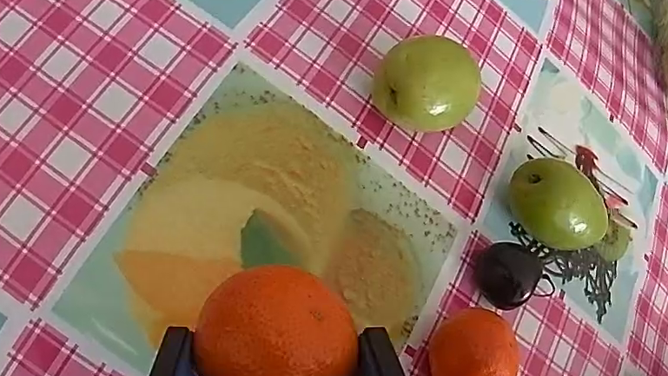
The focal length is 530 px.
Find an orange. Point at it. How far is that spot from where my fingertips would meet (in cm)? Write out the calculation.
Where the fingertips would meet: at (270, 346), depth ≈ 13.1 cm
Orange: at (275, 337), depth ≈ 10.5 cm
Ahead = object depth − fingertip depth = 10.5 − 13.1 = -2.6 cm
Right of the fingertips ≈ 0.1 cm
Down from the fingertips ≈ -0.9 cm
Straight-line distance = √(ahead² + right² + down²) = √((-2.6)² + 0.1² + (-0.9)²) = 2.8 cm
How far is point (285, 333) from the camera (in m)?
0.11
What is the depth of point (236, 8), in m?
0.21
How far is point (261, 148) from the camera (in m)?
0.20
